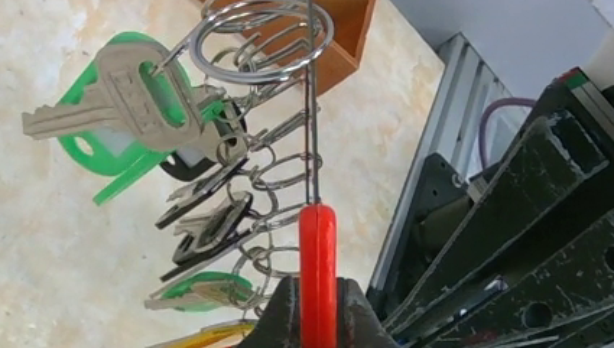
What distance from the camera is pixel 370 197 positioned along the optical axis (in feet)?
1.716

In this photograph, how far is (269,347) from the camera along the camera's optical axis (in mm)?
99

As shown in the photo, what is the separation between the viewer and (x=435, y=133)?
627 millimetres

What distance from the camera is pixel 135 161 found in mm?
211

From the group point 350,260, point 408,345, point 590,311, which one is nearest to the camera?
point 408,345

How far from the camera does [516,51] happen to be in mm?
731

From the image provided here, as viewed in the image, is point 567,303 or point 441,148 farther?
point 441,148

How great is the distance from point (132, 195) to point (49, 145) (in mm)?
54

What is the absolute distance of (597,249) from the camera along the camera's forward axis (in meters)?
0.162

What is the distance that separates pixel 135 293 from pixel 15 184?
0.283ft

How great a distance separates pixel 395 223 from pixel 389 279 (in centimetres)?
5.6

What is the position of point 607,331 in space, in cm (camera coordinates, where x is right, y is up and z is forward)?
(9.8, -5.2, 19.8)

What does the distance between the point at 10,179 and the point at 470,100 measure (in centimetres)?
50.8

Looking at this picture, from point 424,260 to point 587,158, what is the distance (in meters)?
0.358

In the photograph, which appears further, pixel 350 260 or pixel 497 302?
pixel 350 260

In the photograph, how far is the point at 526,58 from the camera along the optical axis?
28.88 inches

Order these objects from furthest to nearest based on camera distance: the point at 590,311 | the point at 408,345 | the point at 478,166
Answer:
the point at 478,166 > the point at 590,311 > the point at 408,345

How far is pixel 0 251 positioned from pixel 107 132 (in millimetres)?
148

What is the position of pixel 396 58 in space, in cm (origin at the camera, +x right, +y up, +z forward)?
(9.1, 11.6, 63.8)

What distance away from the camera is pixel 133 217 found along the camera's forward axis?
369mm

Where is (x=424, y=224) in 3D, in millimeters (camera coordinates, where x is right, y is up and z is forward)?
(99, -43, 523)

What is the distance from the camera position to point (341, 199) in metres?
0.498

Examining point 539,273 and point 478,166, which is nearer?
point 539,273
